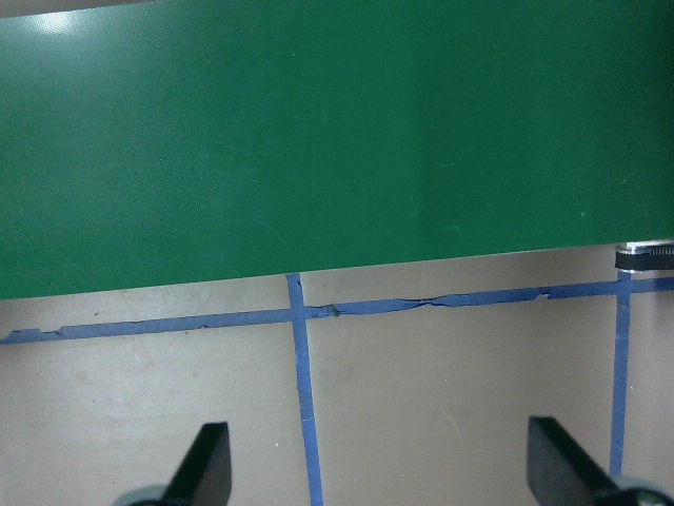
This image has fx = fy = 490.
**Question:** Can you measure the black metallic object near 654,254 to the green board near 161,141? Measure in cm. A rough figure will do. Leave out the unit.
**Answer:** 30

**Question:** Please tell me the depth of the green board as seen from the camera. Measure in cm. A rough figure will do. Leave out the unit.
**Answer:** 27

